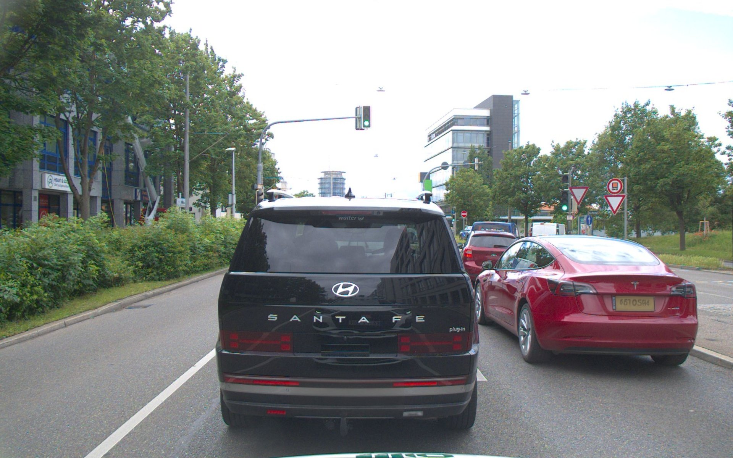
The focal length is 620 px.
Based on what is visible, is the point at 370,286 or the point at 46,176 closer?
the point at 370,286

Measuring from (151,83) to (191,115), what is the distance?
54.9 ft

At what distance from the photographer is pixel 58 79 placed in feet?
68.7

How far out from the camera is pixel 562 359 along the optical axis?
6.69 m

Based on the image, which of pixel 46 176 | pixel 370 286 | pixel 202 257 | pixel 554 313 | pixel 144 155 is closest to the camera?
pixel 370 286

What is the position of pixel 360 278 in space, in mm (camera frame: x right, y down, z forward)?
(-74, 312, 3787)

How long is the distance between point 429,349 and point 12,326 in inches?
316

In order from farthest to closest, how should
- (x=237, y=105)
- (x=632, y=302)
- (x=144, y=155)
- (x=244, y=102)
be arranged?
1. (x=244, y=102)
2. (x=237, y=105)
3. (x=144, y=155)
4. (x=632, y=302)

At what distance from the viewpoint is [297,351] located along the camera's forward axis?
3689 millimetres

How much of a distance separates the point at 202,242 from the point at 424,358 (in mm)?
16655

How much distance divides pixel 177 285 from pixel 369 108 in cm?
1326

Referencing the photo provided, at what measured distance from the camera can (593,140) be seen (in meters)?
61.4

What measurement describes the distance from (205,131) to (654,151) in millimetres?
31176

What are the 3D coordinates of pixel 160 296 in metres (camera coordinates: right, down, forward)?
(-4.96, 1.60, 14.45)

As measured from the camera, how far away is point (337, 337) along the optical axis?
145 inches

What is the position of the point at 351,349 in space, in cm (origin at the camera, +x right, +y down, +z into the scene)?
(-13, 72, 376)

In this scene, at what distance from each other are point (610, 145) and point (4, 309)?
195 ft

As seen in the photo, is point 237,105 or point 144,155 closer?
point 144,155

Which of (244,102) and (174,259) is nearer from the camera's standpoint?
(174,259)

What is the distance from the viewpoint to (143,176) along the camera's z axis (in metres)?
44.9

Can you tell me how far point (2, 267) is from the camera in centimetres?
916

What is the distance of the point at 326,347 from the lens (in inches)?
148

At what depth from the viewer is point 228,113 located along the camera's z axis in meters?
46.8
